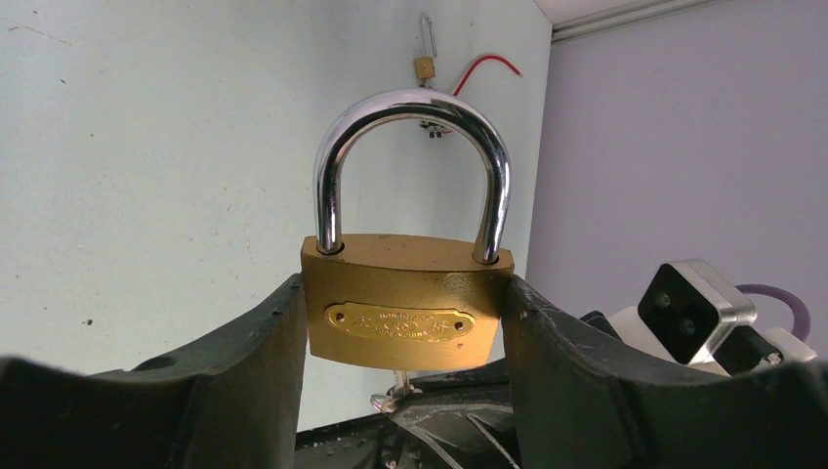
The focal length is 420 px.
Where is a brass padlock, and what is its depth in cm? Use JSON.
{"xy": [406, 292], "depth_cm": 13.1}
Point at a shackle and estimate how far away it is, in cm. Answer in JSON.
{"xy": [424, 105], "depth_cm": 10.5}
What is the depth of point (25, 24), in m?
0.27
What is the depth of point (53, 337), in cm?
28.6
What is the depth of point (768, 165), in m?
0.63
